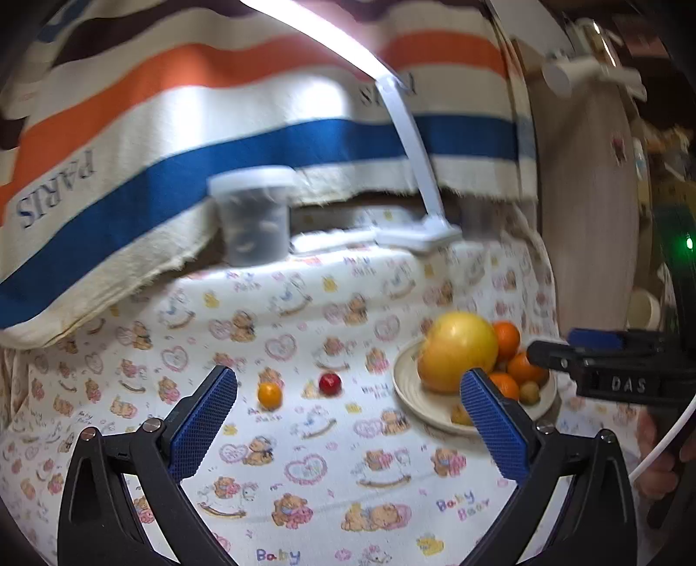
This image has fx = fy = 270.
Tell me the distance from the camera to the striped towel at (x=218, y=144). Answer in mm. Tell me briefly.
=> The depth is 276 millimeters.
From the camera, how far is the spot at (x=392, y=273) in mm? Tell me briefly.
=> That's 322 millimeters.
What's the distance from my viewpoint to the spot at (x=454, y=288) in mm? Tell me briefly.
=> 356 millimeters from the camera.
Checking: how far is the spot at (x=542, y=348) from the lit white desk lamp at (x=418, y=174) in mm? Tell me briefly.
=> Best guess: 288 millimeters.
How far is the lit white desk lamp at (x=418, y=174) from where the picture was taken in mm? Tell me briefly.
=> Estimated at 346 millimeters.
